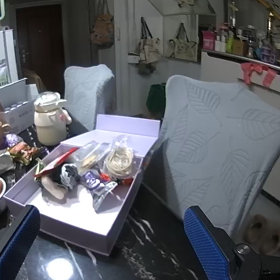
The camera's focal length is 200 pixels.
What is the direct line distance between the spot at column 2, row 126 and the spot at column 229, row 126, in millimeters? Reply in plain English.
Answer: It comes to 741 millimeters.
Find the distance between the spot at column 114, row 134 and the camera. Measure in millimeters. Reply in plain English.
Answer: Around 658 millimeters.
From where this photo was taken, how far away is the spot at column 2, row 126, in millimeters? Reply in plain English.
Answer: About 580 millimeters from the camera.
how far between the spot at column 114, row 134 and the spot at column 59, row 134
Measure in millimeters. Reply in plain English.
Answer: Somewhere around 181 millimeters.
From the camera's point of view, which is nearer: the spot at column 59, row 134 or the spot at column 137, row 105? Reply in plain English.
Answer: The spot at column 59, row 134.
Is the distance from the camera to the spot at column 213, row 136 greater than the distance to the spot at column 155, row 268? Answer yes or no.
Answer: Yes
